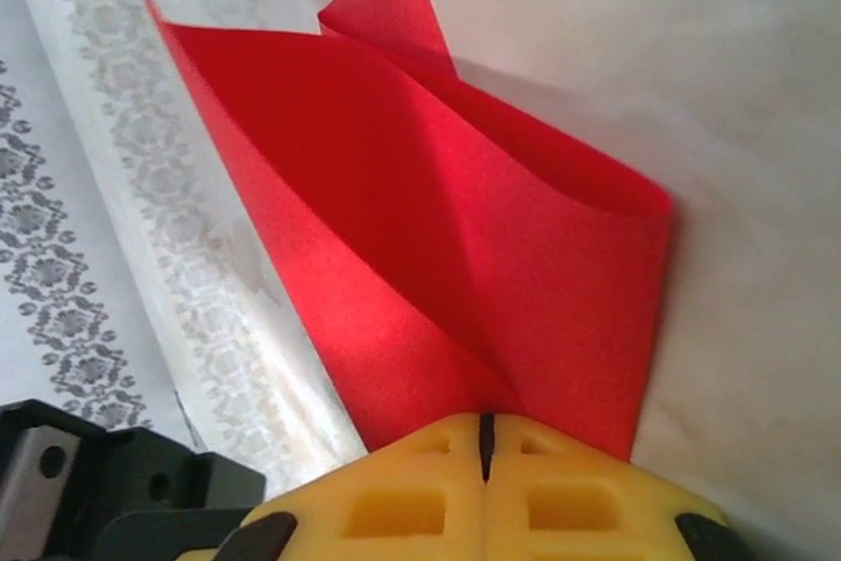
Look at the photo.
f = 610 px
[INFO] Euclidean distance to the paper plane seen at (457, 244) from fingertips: 3 cm.
